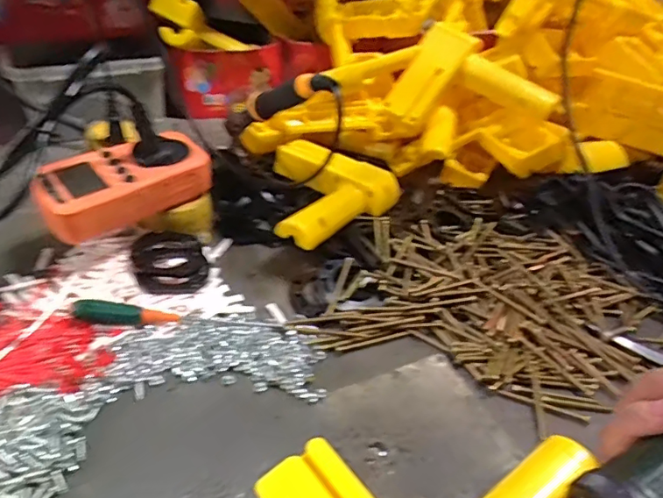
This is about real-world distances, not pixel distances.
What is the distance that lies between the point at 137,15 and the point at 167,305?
39.2 cm

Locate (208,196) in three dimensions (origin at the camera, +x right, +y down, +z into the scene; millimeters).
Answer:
(-107, -45, 448)

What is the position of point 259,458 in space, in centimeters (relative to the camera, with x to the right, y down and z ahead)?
(-4.2, 12.3, 30.3)

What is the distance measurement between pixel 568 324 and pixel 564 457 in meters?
0.170

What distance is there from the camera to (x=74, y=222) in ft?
1.174

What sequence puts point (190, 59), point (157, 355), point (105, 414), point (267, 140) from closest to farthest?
point (105, 414) → point (157, 355) → point (267, 140) → point (190, 59)

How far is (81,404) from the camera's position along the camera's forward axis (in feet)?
1.025

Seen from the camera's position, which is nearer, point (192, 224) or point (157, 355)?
point (157, 355)

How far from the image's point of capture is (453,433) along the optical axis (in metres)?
0.327

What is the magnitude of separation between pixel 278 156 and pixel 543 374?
0.296 meters

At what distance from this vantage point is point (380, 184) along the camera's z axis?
0.485 m

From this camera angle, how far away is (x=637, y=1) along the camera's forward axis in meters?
0.647

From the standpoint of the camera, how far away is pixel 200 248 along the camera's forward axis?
42.2 centimetres

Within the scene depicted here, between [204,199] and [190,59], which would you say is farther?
[190,59]

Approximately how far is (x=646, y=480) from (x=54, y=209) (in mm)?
370

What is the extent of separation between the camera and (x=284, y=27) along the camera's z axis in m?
0.632

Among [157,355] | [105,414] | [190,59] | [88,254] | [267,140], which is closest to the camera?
[105,414]

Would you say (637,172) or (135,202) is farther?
(637,172)

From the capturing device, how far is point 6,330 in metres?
0.339

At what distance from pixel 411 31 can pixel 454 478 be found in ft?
1.570

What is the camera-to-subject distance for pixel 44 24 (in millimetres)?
557

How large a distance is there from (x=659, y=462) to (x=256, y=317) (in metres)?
0.252

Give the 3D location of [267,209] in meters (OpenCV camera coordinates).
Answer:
(-0.061, -0.037, 0.490)
